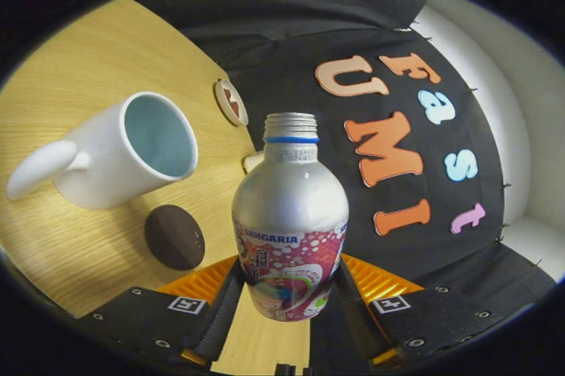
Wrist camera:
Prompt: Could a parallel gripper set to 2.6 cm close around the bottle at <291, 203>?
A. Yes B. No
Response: B

